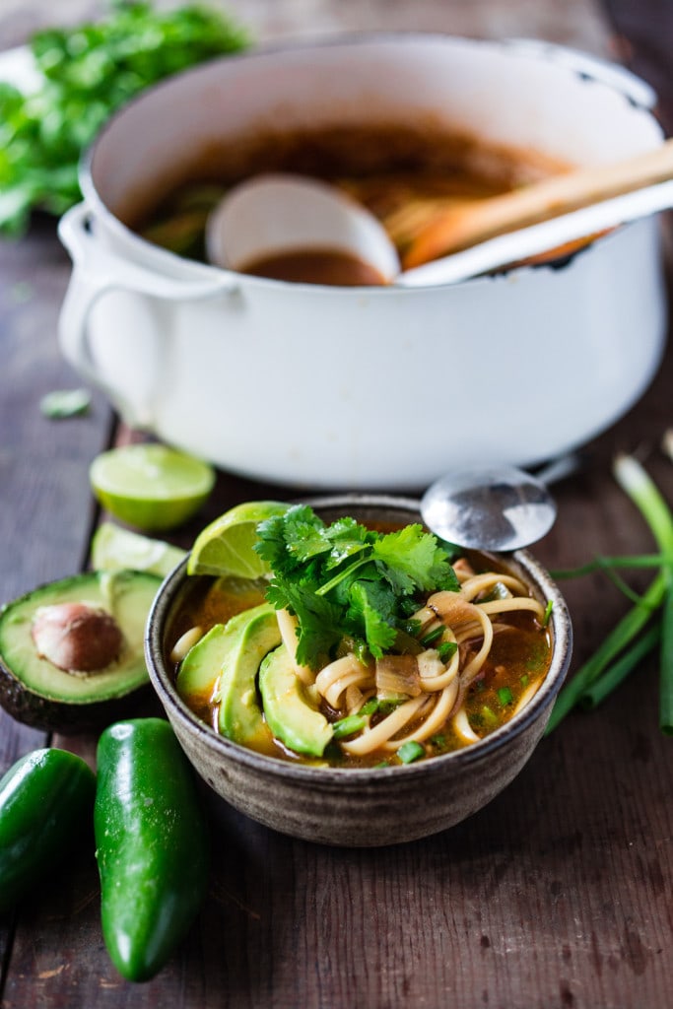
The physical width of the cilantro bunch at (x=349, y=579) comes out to 7 cm.
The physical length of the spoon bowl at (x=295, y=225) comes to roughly 9 cm.
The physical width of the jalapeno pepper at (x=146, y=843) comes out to 4 cm.
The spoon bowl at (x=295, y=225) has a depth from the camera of 82 cm.
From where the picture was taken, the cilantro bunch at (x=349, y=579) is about 54 cm away.
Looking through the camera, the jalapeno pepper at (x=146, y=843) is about 51 cm away.
